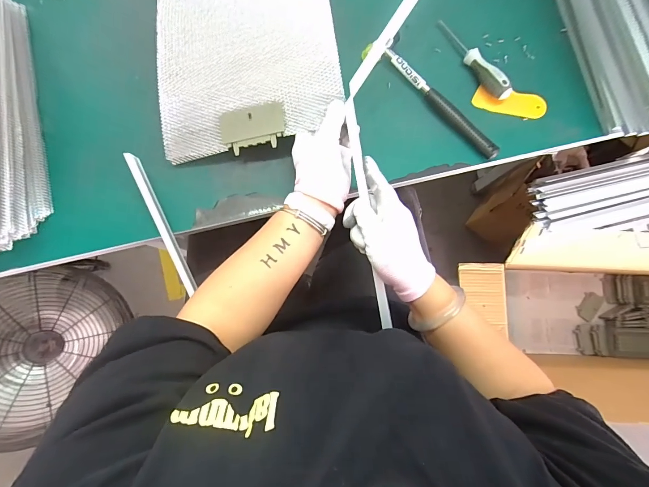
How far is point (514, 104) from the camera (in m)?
0.493
